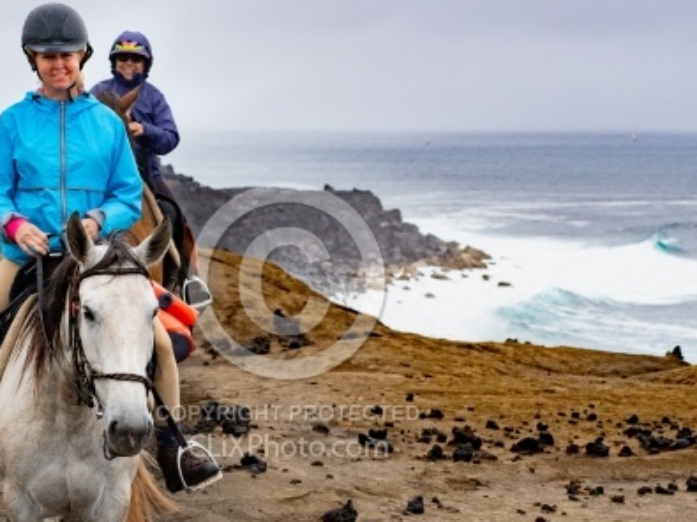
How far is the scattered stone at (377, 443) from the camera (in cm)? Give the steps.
Opposite edges: (357, 438), (393, 449)
Real size ≈ 44.2 cm
Apparent size = √((393 − 357)² + (449 − 438)²) = 38 px
Focal length ≈ 1010 px
Distance = focal length × real size / apparent size = 1010 × 44.2 / 38 = 1174.8 cm
